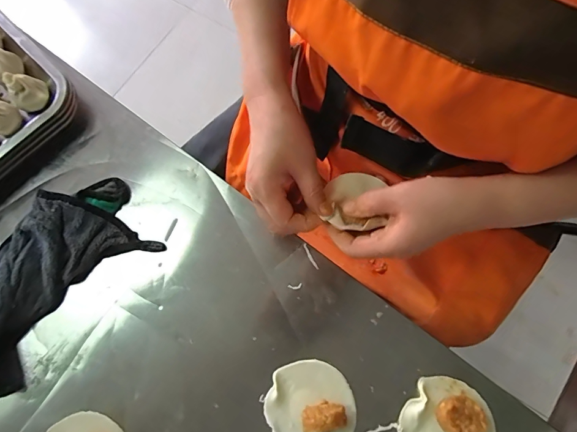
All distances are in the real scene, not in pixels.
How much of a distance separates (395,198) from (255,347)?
19.8 cm

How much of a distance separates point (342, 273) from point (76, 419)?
0.303 meters

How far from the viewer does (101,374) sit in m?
0.365

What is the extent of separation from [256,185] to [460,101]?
0.175 metres

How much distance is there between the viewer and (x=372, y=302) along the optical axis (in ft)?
1.247

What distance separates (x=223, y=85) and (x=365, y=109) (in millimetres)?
1255

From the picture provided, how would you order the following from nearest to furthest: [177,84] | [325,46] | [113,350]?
[325,46], [113,350], [177,84]

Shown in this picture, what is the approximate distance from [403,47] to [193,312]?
11.91 inches

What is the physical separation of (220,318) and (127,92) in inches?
48.61

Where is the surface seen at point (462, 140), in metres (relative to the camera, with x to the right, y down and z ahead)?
(0.124, -0.054, 0.271)

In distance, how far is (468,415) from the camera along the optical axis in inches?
12.83

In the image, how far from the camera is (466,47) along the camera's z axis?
0.214 meters

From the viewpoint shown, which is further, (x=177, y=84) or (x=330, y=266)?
(x=177, y=84)

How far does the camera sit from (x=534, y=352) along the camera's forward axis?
110.3 centimetres

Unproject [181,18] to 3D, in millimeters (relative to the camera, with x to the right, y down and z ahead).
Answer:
(-417, -761, 1442)

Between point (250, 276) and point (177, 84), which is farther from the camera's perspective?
point (177, 84)

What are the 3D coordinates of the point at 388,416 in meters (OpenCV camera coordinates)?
(0.094, 0.190, 0.344)

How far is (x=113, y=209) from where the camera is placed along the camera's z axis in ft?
1.346

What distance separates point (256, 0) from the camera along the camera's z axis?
13.96 inches

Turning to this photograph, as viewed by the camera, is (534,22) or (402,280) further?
(402,280)

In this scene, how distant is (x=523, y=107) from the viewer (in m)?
0.234

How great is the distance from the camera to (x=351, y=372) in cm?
35.5

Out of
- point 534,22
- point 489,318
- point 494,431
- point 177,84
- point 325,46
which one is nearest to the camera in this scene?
point 534,22
